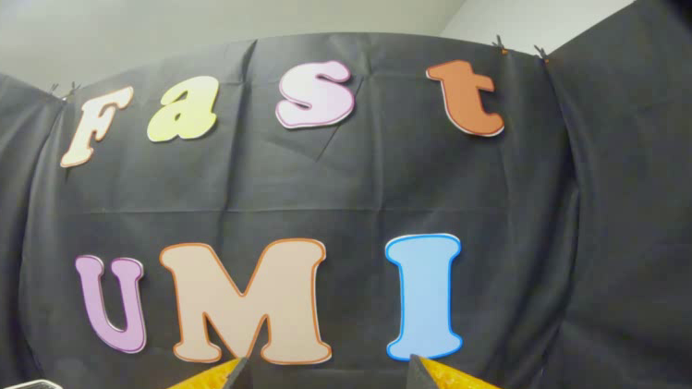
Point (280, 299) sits 57.3 cm from the camera.
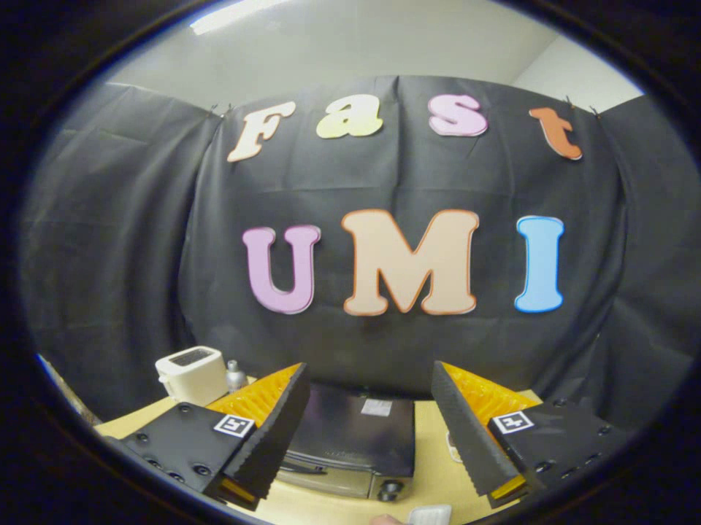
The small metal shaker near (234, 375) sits 48.4 cm from the camera.
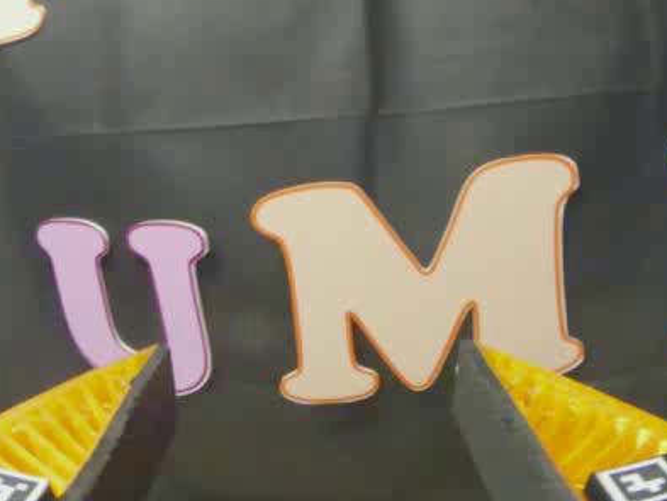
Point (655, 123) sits 54.3 cm from the camera.
